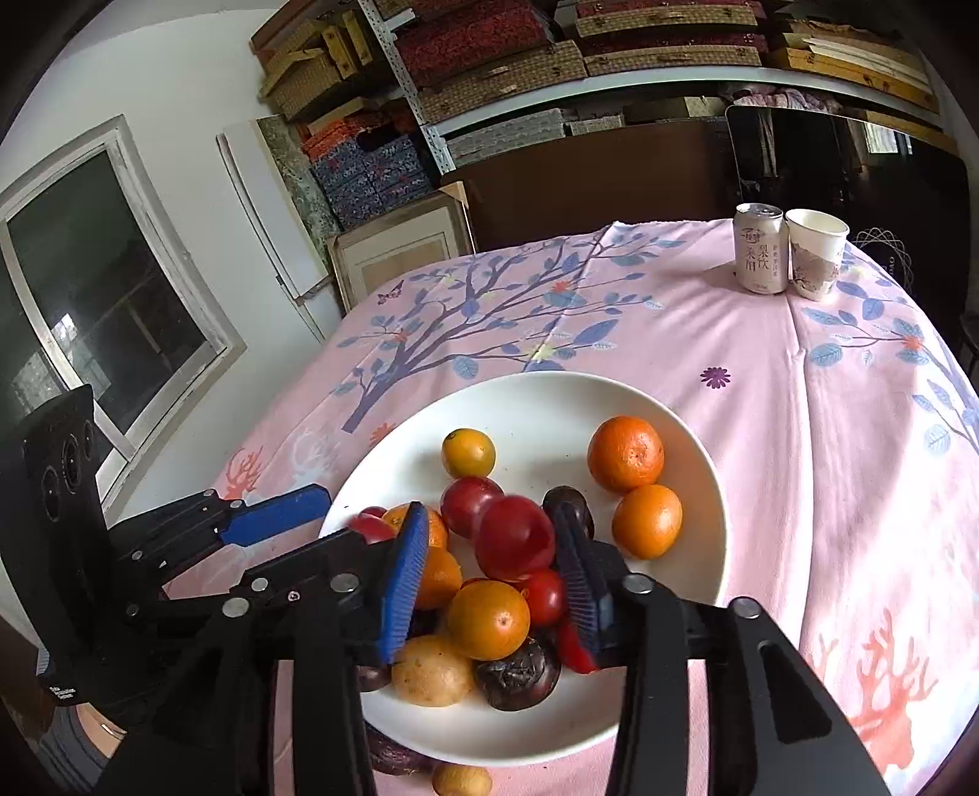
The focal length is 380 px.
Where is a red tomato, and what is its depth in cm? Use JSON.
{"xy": [467, 496], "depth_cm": 21.6}
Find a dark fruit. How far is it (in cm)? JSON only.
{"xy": [518, 681], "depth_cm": 13.8}
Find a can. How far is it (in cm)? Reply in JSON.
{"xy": [759, 225], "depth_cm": 26.8}
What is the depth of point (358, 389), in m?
0.44
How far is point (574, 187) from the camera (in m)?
0.97
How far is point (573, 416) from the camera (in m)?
0.26
